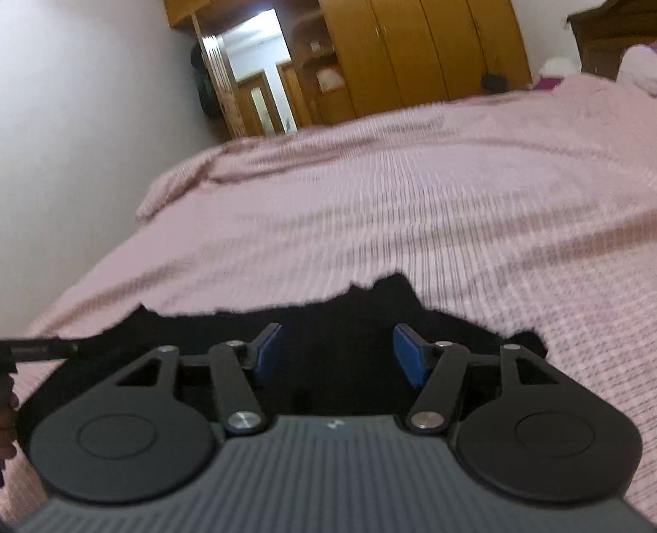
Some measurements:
### What depth does the camera see the doorway near [257, 67] at?
2967 mm

### Depth order question: does the bedspread near [416, 214] come after point [230, 96] going away from the camera? True or false?
false

### between point [476, 368] and point [183, 92] which is further from camera
point [183, 92]

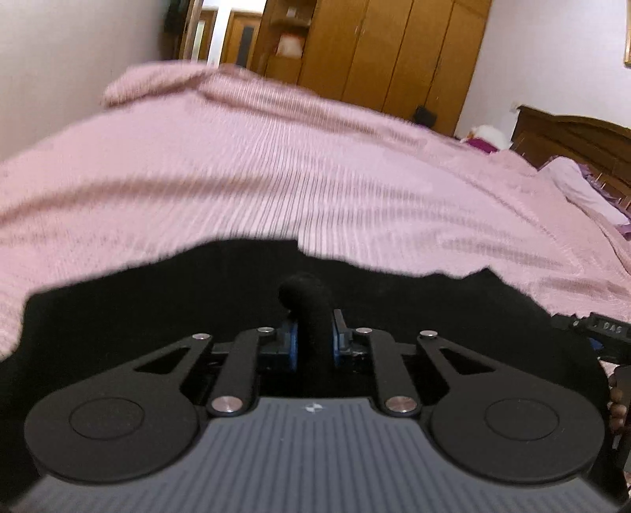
### What depth does the camera see the pink checked bedspread near [316, 178] at?
406 mm

### Depth order question: does the wooden wardrobe near [394, 47] come after point [500, 166] going away from the camera? True or false?
true

### between point [444, 55] and point [185, 279] which is further from camera
point [444, 55]

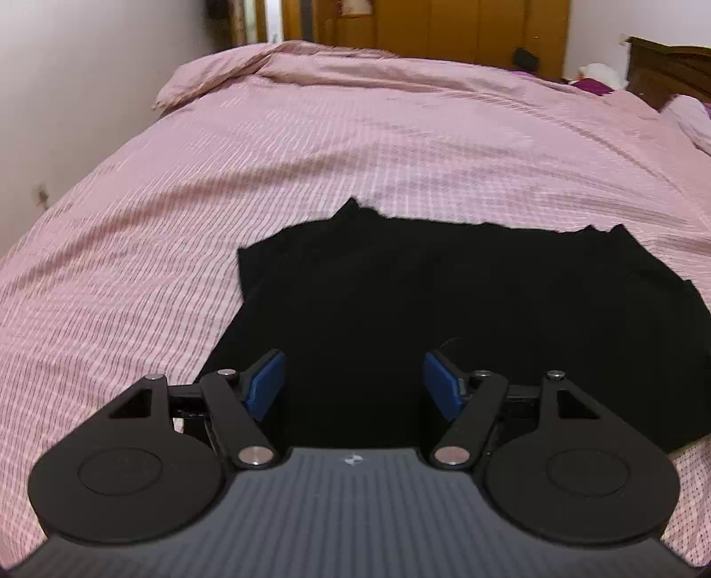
### What depth does the camera see the pink checked bedcover near [310, 147] at?
423 mm

### Depth order question: does point [181, 367] come after point [292, 199] going away from the camera? True or false?
false

### between point [525, 294] and point [407, 164] which is further from camera
point [407, 164]

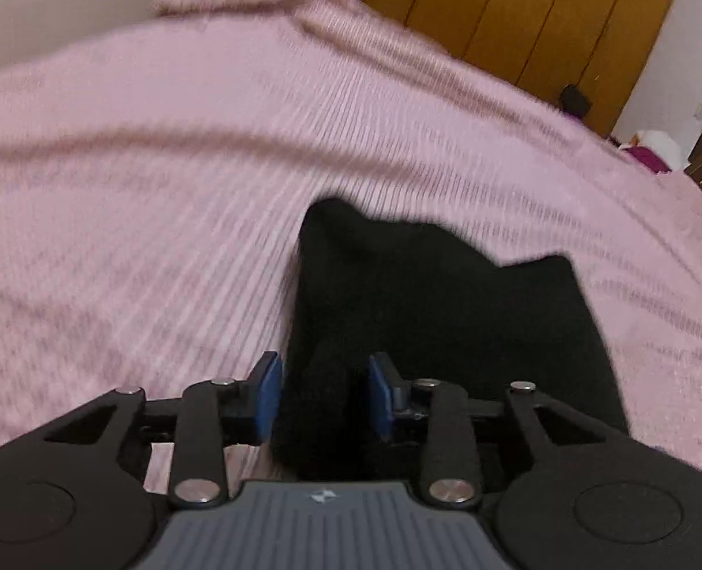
### What depth does the camera see the pink checked bedspread near [96, 189] at?
270 mm

### Depth order question: does point [533, 0] come after point [273, 259] going away from the camera? True or false?
true

### between point [193, 210] and point [140, 271] which is further from camera
point [193, 210]

